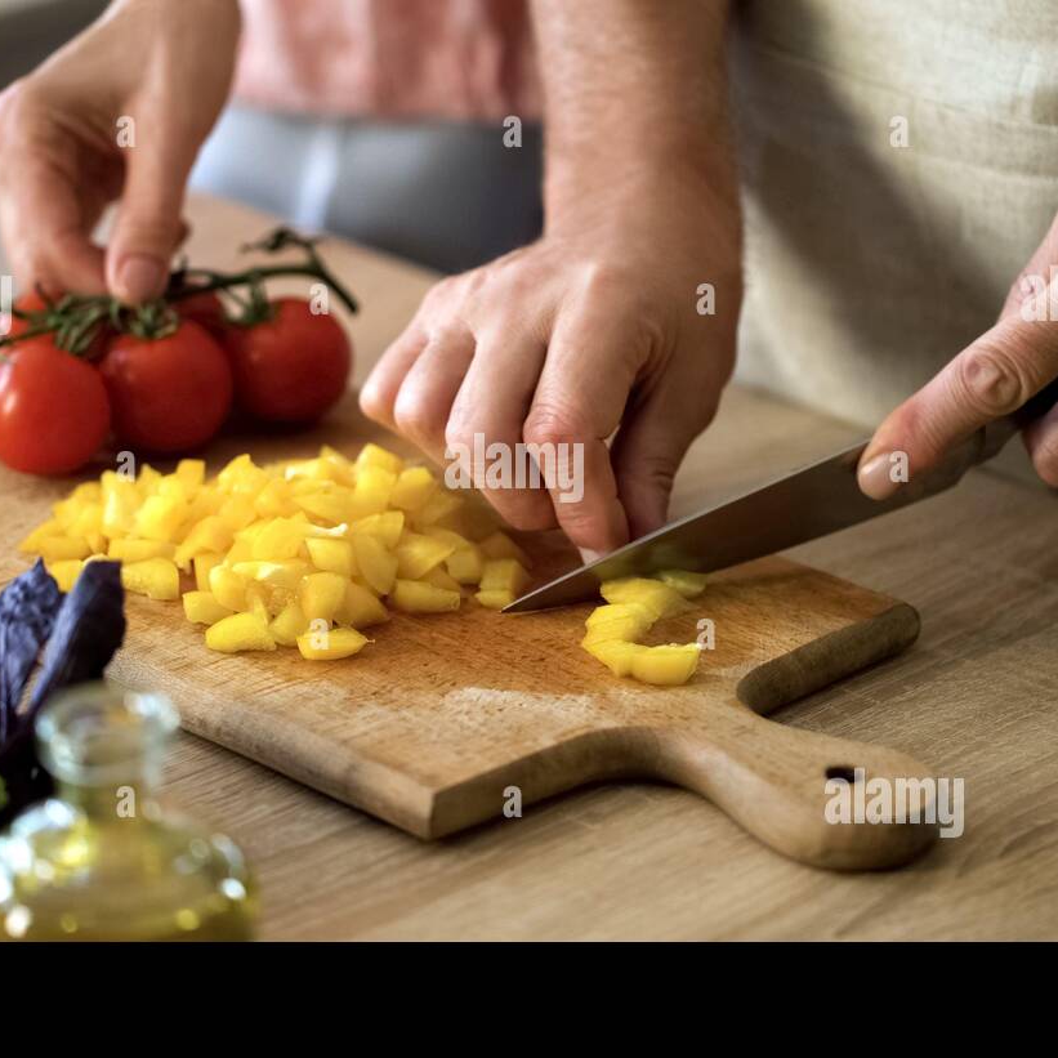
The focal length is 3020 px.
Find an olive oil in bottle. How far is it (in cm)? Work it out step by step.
Location: (107, 840)
Edge pixels: (50, 704), (151, 938)
Span in the image = sqrt((151 - 50)^2 + (938 - 704)^2) = 255 px
Physical span ≈ 7.1 cm
Distance from the camera = focal length * physical span / span in the image = 3020 * 7.1 / 255 = 84.1 cm
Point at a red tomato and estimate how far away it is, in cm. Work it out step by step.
Location: (168, 389)
Edge pixels: (110, 397), (230, 380)
Span in the image = sqrt((230 - 110)^2 + (397 - 380)^2) = 121 px
Physical span ≈ 4.9 cm
Distance from the camera = focal length * physical span / span in the image = 3020 * 4.9 / 121 = 122.3 cm
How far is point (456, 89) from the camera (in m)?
1.61
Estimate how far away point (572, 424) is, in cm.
107.8
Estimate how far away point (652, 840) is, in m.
0.97
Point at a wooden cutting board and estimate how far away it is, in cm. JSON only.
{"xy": [459, 672], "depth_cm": 103.6}
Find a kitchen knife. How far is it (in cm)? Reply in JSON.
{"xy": [784, 513], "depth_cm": 108.4}
